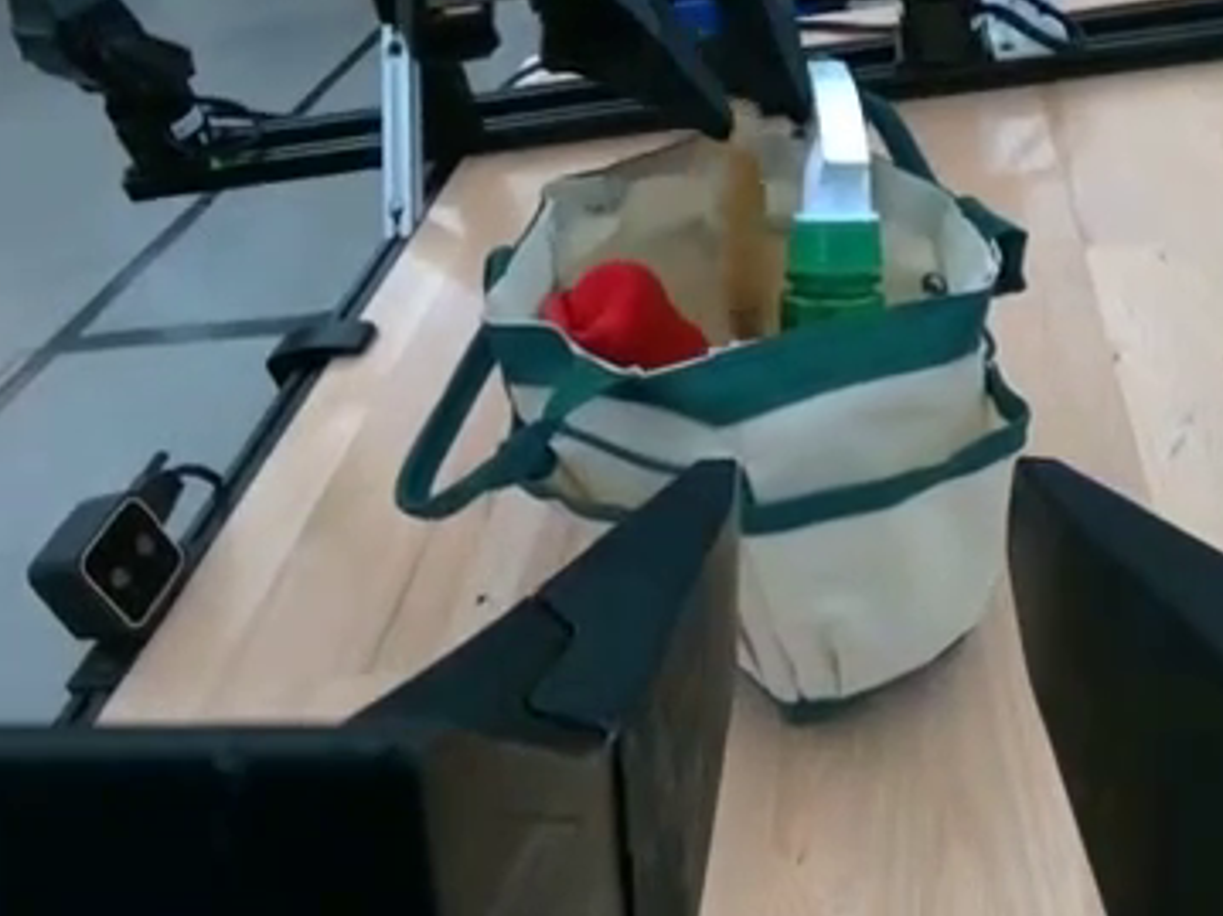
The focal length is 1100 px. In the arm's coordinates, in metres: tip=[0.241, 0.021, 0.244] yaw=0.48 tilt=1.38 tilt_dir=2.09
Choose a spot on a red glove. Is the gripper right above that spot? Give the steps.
Red glove: pixel (614, 311)
Going straight down, the gripper lands: below the image
Error right in the image ≈ -0.079 m
Error up in the image ≈ 0.219 m
Image right, in the arm's axes = (cos(yaw), sin(yaw)) = (cos(0.48), sin(0.48)) = (0.887, 0.462)
Image up, in the arm's axes = (-sin(yaw), cos(yaw)) = (-0.462, 0.887)
Move = error right * image right + error up * image up = -0.079 * (0.887, 0.462) + 0.219 * (-0.462, 0.887) = (-0.171, 0.158) m
New position = tip + move = (0.241, 0.021) + (-0.171, 0.158) = (0.070, 0.179) m
Distance to move = sqrt((-0.171)^2 + 0.158^2) = 0.233 m
Lined up (within 0.02 m)? 0.233 >= 0.02, so no
